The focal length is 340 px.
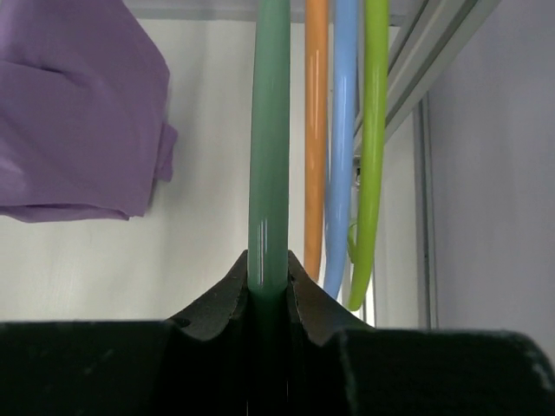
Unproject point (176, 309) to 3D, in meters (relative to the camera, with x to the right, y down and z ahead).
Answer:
(-0.162, 0.159, 0.543)

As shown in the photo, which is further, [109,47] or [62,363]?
[109,47]

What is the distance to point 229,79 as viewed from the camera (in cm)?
60.9

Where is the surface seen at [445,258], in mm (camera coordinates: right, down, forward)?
(268, 76, 539)

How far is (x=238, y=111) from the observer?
59.8cm

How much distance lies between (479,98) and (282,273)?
0.473 metres

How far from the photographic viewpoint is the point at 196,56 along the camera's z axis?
61.7 centimetres

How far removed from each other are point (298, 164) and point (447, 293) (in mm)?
313

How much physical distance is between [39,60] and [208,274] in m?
0.363

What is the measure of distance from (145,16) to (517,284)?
734mm

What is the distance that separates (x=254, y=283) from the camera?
3.99 inches

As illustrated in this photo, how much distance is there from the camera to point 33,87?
282 millimetres

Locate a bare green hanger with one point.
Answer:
[268, 146]

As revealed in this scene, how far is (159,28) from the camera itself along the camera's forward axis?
62.9 cm

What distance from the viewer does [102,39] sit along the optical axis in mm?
355

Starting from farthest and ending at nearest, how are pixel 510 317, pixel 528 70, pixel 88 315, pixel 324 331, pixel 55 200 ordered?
pixel 88 315 > pixel 510 317 > pixel 528 70 > pixel 55 200 > pixel 324 331

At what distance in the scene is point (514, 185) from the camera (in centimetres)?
38.4

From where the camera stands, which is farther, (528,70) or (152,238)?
(152,238)
